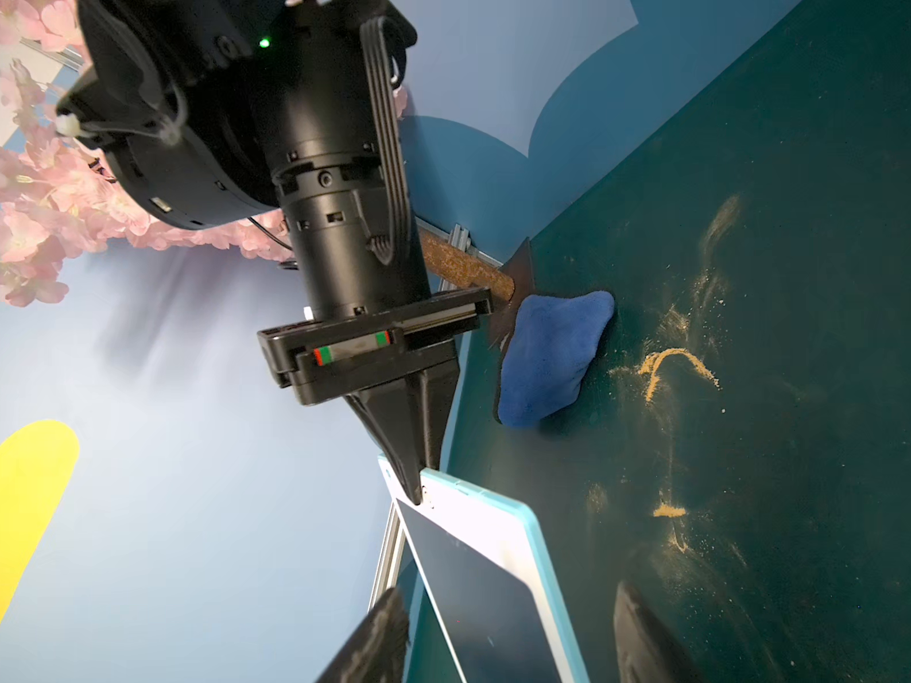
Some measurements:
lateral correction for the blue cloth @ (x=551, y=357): Right
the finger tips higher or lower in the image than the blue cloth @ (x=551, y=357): Lower
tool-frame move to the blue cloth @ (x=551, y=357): Right 1.8 inches, then down 3.5 inches, then forward 11.9 inches
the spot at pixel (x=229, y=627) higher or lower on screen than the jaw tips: Lower
